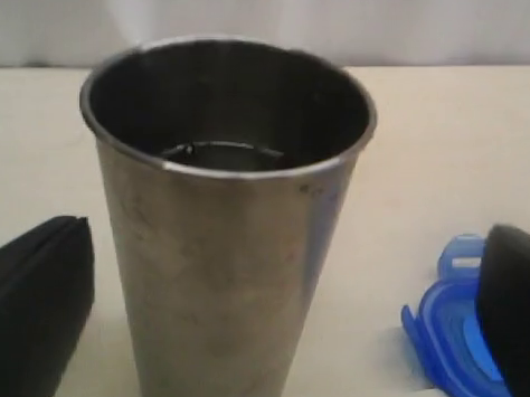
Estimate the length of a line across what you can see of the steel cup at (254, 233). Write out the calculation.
Physical span ≈ 13.9 cm
Edges: (213, 40), (286, 379)
Span in pixels = √((286 − 213)² + (379 − 40)²) = 347 px
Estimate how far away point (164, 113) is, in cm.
20.3
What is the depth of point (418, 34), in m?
0.56
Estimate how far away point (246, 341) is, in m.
0.18
